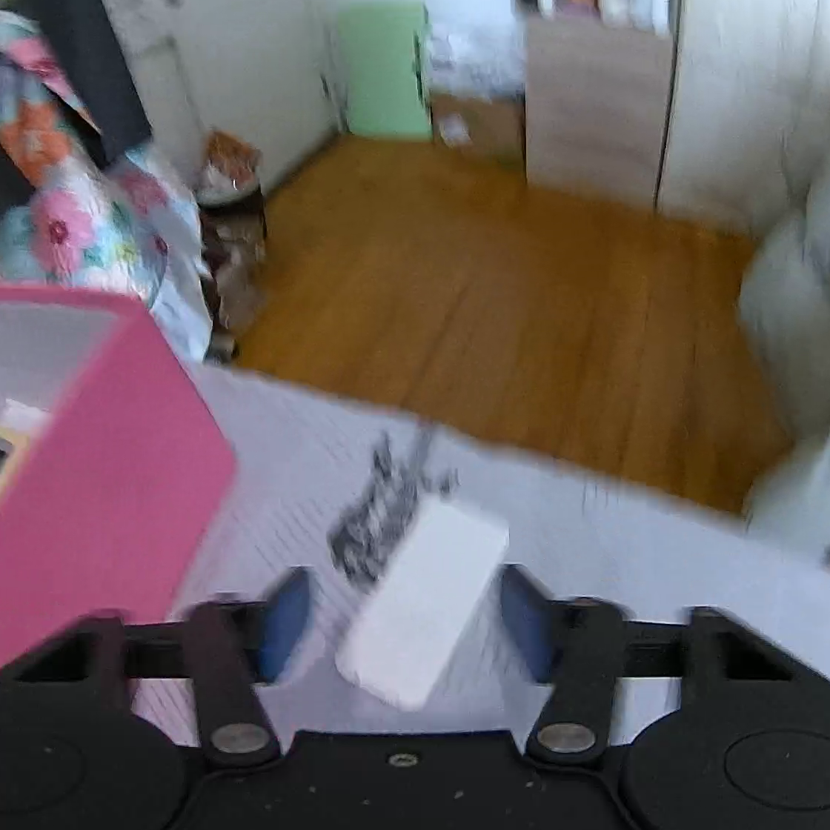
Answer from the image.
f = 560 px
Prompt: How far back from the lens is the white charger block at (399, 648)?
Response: Close to 0.212 meters.

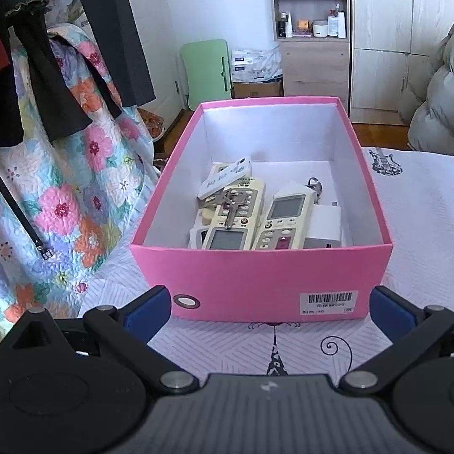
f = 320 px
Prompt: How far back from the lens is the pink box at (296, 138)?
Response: Close to 0.486 meters.

